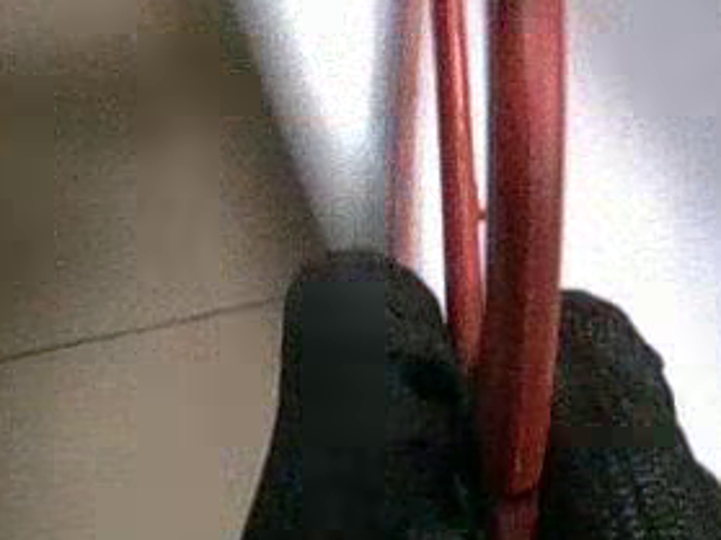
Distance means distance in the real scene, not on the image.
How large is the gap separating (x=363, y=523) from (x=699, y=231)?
0.522 feet

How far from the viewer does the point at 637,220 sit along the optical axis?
0.20m

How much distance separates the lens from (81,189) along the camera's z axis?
91.3 cm

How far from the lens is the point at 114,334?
2.872ft

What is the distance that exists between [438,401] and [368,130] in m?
0.12

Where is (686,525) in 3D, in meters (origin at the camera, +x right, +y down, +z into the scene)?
(0.019, 0.015, 0.063)

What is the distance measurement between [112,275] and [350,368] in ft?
2.78

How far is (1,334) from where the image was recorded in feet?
2.77

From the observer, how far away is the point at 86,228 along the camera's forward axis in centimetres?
90.2

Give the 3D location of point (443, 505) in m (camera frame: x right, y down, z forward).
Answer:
(0.005, 0.014, 0.063)

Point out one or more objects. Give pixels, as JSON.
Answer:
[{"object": "thin red hanger", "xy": [515, 9]}]

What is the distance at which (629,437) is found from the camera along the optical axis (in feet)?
0.22

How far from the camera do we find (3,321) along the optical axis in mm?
850

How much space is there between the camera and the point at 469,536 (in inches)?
2.56
